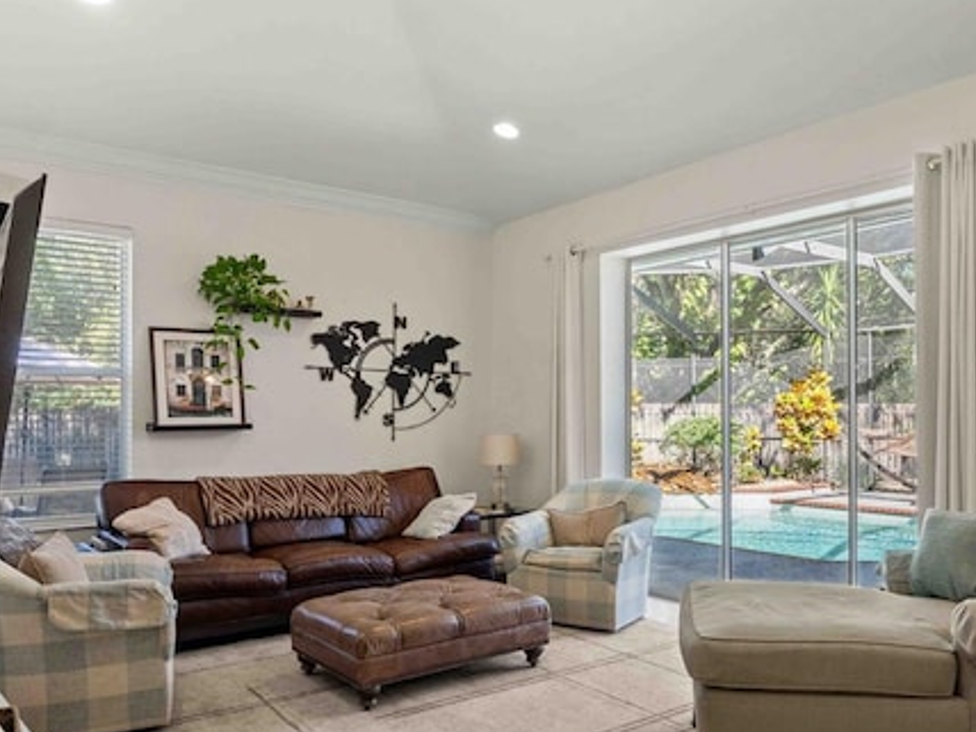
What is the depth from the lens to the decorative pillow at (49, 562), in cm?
313.7
